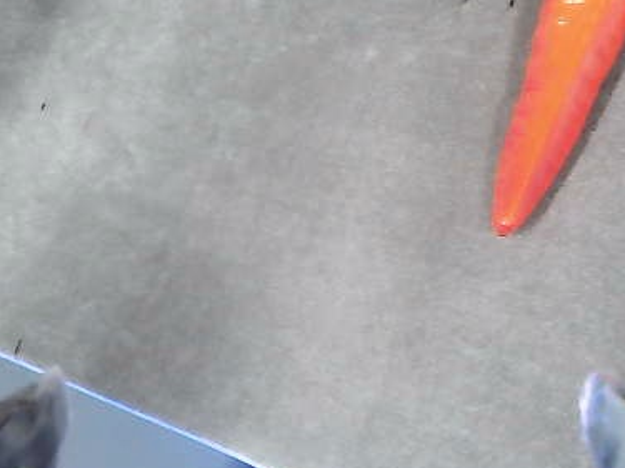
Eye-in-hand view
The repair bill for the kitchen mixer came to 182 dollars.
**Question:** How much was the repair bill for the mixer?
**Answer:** 182 dollars

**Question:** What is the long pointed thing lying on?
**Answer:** It is lying on a grey, slightly mottled surface.

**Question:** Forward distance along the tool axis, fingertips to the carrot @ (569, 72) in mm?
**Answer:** about 216 mm

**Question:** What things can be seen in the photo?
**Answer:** A carrot-like object, a grey surface, a pale blue area, gripper tips.

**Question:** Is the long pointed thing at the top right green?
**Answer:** No, it's orange-red.

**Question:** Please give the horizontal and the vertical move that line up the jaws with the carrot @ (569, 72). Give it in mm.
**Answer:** 103 mm right, 27 mm up

